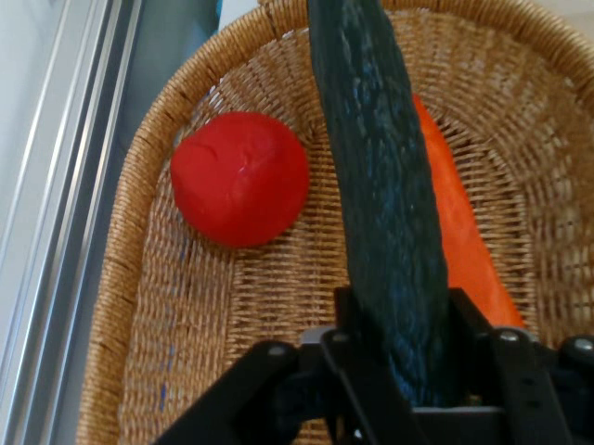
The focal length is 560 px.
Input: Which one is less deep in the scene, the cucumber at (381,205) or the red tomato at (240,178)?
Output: cucumber
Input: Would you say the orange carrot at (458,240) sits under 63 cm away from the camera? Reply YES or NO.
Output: YES.
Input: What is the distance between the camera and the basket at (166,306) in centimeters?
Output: 32.8
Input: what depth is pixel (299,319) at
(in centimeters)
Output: 32.9
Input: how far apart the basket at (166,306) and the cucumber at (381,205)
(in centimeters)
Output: 21.1
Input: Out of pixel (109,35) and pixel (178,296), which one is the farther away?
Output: pixel (109,35)
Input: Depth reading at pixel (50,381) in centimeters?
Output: 36.7
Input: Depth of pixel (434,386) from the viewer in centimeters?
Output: 14.7
